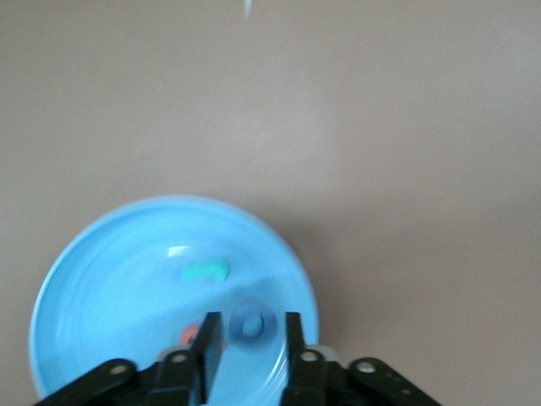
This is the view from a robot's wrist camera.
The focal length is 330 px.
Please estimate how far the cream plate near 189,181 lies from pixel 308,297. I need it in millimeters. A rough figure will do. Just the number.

not in view

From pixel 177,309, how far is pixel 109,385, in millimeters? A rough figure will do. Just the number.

149

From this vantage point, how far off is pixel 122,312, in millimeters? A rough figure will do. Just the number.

242

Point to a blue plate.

102,255

